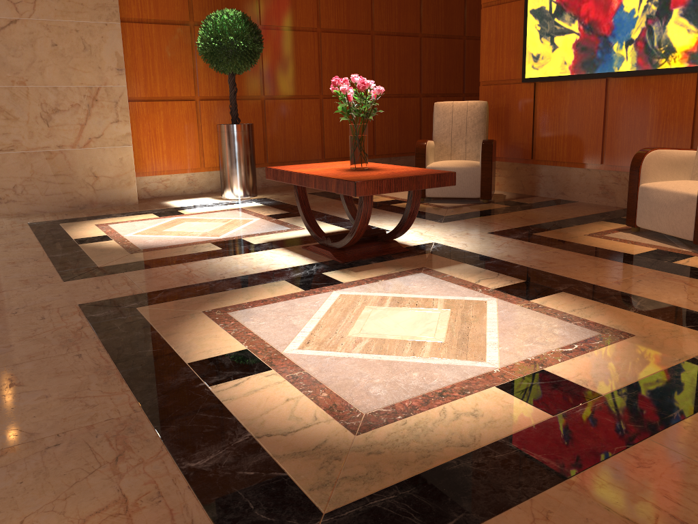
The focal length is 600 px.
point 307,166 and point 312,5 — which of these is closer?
point 307,166

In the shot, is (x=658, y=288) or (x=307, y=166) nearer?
(x=658, y=288)

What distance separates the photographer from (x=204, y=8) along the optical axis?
666cm

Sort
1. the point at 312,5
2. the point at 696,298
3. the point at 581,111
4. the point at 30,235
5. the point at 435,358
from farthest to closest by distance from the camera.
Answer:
1. the point at 312,5
2. the point at 581,111
3. the point at 30,235
4. the point at 696,298
5. the point at 435,358

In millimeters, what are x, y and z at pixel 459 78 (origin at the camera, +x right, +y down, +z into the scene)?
(1605, -2312, 8754)

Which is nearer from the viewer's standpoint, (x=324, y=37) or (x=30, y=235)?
(x=30, y=235)

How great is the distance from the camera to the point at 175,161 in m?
6.77

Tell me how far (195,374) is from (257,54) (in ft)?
15.4

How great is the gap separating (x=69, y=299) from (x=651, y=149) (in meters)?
3.82

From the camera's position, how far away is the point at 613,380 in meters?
2.05

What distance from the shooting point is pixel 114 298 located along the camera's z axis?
10.2 ft

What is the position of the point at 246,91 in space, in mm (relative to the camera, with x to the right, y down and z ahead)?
(-1201, -1709, 7073)

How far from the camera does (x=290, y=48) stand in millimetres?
7278

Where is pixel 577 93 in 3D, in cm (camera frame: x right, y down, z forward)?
(210, -133, 556)

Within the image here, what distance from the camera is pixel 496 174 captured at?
21.7ft

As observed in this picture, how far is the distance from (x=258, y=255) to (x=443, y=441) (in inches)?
95.8

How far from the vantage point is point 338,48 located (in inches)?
300

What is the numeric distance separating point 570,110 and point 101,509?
17.4 ft

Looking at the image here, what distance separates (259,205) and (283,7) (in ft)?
8.68

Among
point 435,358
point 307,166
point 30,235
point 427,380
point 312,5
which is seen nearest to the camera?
point 427,380

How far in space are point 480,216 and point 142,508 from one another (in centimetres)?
408

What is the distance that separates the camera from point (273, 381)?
6.92ft

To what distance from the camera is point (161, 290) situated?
3.20 metres
